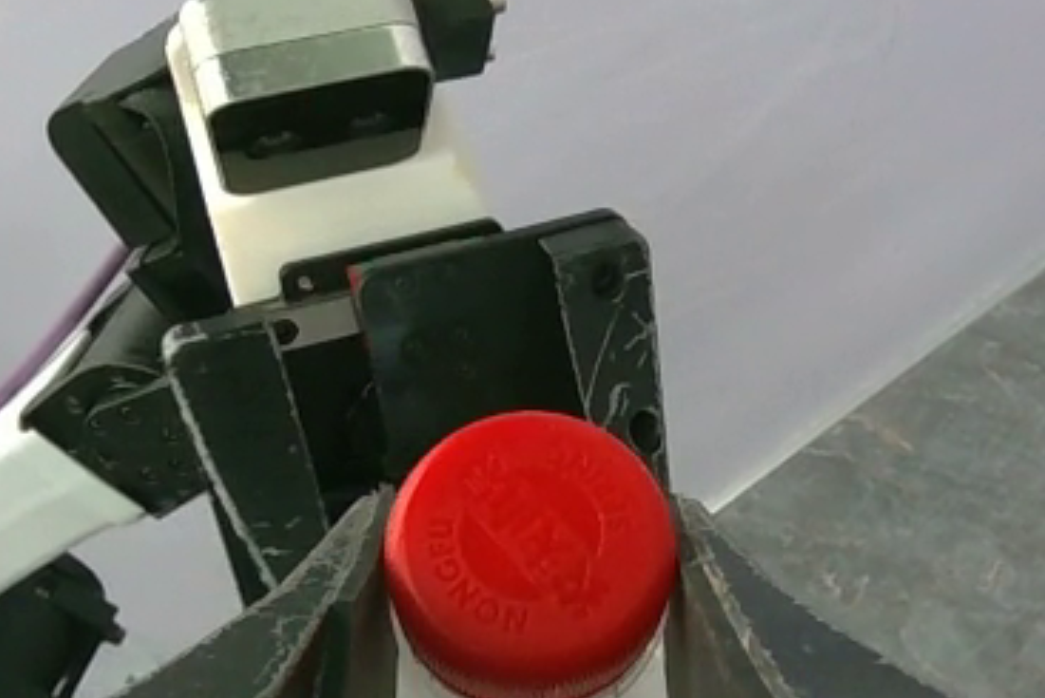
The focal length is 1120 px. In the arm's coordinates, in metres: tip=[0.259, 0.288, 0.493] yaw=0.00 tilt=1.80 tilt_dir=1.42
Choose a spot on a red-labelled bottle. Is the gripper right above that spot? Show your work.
Red-labelled bottle: at (533, 534)
Where the gripper would land: below the picture
Offset right in the picture ≈ 0.009 m
Offset up in the picture ≈ -0.021 m, ignoring height (the point only appears above the landing spot because of the viewpoint)
Picture right, in the arm's axes = (cos(yaw), sin(yaw)) = (cos(0.00), sin(0.00)) = (1.000, 0.000)
Picture up, in the arm's axes = (-sin(yaw), cos(yaw)) = (0.000, 1.000)
Move = offset right × picture right + offset up × picture up = 0.009 × (1.000, 0.000) + (-0.021) × (0.000, 1.000) = (0.009, -0.021) m
New position = tip + move = (0.259, 0.288) + (0.009, -0.021) = (0.268, 0.267) m
Distance to move = √(0.009² + (-0.021)²) = 0.023 m
Lined up (within 0.02 m)? 0.023 ≥ 0.02, so no
